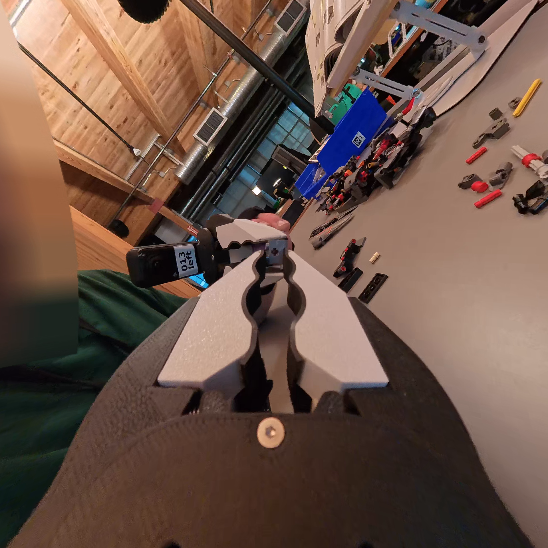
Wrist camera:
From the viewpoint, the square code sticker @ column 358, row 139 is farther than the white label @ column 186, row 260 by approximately 39.3 cm.
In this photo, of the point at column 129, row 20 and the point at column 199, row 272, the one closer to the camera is the point at column 199, row 272.
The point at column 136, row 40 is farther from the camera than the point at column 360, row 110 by 228.5 cm.
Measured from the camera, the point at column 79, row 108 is 291.9 cm away.
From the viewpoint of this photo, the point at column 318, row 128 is 308.8 cm away.
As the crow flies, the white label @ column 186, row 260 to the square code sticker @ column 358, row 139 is 65.7 cm.
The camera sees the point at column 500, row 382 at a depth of 10.1 cm.
